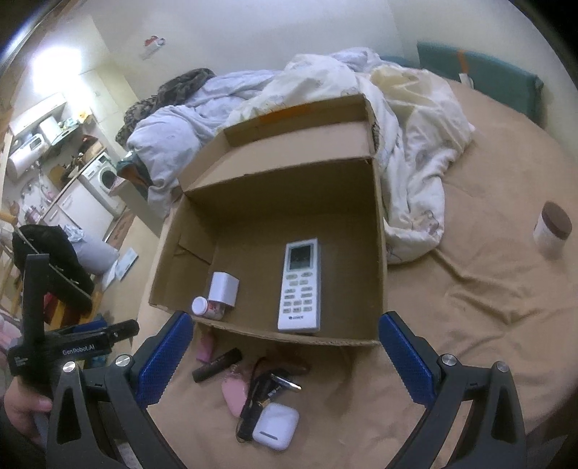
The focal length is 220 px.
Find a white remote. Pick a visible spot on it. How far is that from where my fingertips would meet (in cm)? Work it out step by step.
Where the fingertips would meet: at (289, 311), depth ≈ 12.9 cm
White remote: at (301, 285), depth ≈ 25.6 cm
Forward = object depth - fingertip depth = 25.6 - 12.9 = 12.7 cm
Right of the fingertips ≈ 1.4 cm
Down from the fingertips ≈ 0.4 cm
Straight-line distance = √(forward² + right² + down²) = √(12.7² + 1.4² + 0.4²) = 12.8 cm
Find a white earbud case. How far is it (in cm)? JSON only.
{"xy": [276, 426], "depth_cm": 18.0}
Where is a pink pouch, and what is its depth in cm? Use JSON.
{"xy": [233, 395], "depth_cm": 21.4}
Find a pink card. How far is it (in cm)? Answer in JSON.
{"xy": [205, 348], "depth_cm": 27.9}
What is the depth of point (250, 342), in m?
0.270
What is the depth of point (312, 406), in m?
0.198
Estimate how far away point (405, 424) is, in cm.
14.9
